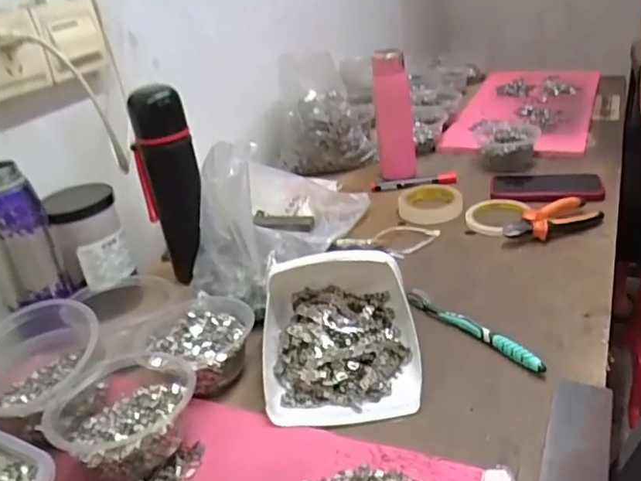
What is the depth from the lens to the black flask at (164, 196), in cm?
74.2
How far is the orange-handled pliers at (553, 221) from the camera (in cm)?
79.6
